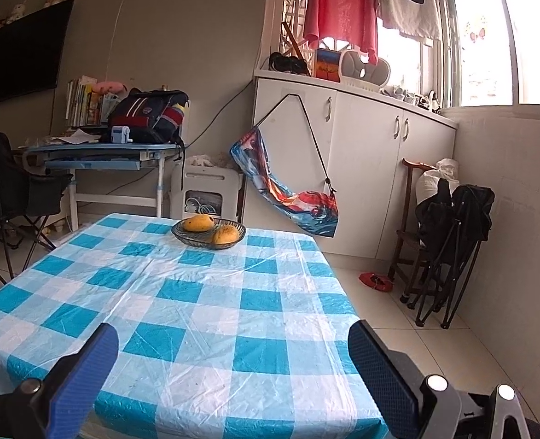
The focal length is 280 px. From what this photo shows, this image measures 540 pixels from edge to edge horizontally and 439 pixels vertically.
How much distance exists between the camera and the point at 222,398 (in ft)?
0.637

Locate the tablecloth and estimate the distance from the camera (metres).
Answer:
[196,306], 0.326 metres

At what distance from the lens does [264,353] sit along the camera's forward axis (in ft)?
0.854

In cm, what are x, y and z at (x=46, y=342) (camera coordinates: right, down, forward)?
(-21.9, 11.8, 19.5)

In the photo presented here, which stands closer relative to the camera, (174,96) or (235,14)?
(174,96)

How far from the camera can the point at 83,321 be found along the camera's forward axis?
0.246 metres

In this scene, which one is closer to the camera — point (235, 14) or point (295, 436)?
point (295, 436)

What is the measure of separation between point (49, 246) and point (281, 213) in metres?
1.179

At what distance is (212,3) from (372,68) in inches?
40.60

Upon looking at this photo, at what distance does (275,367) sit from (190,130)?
4.992 ft

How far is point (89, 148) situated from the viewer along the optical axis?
101.9cm

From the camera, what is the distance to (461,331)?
105.8cm

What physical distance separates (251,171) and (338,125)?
1.655 feet

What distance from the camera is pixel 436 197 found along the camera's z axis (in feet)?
3.662

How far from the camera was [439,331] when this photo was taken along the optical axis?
1051 millimetres

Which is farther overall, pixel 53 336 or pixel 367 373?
pixel 53 336

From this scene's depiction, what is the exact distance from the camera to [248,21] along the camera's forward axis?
4.530ft

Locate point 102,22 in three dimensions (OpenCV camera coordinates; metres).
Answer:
(-0.997, -1.318, 1.253)
